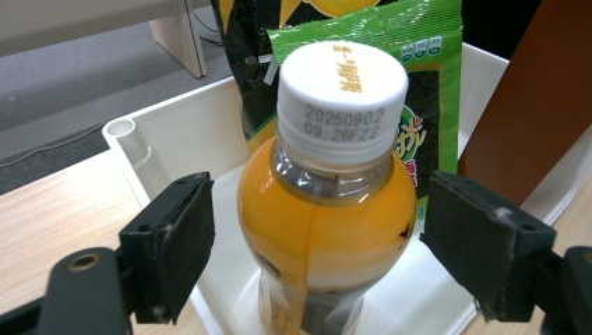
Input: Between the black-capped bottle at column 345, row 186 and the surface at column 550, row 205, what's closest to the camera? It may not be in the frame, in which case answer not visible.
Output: not visible
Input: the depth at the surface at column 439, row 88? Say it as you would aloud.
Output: Nineteen centimetres
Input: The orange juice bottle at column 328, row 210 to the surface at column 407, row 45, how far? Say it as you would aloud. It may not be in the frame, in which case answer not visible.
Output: Thirteen centimetres
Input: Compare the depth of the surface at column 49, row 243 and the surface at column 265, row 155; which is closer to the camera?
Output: The surface at column 265, row 155
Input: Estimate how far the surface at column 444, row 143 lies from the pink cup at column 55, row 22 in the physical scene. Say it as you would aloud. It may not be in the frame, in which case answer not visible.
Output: not visible
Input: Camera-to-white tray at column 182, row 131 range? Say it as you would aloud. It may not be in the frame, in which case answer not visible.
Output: Twenty-two centimetres
